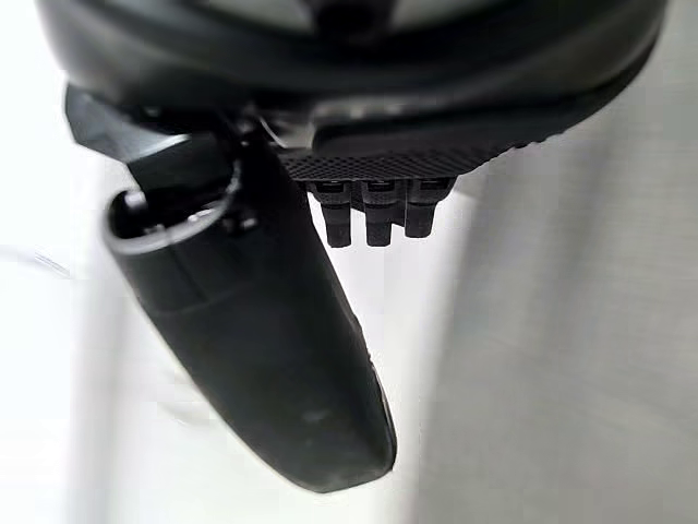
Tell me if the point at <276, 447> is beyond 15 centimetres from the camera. No
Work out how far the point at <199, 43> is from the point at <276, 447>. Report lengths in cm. About 7.4 centimetres
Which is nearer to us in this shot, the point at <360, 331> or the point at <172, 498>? The point at <360, 331>
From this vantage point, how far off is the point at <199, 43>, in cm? About 4.2 centimetres
